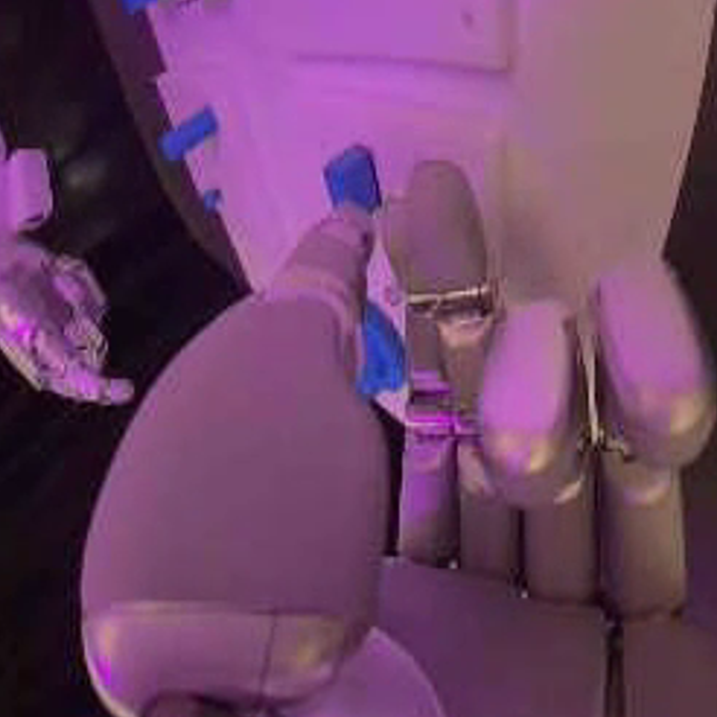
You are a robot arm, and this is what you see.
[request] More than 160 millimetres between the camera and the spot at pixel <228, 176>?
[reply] yes
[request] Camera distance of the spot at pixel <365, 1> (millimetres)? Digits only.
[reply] 108
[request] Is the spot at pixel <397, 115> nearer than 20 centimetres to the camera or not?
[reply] yes
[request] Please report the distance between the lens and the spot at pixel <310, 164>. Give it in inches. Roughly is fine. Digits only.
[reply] 8
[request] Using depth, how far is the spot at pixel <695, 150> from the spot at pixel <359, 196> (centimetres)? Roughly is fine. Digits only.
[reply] 11
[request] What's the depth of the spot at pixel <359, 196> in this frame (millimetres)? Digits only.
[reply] 149
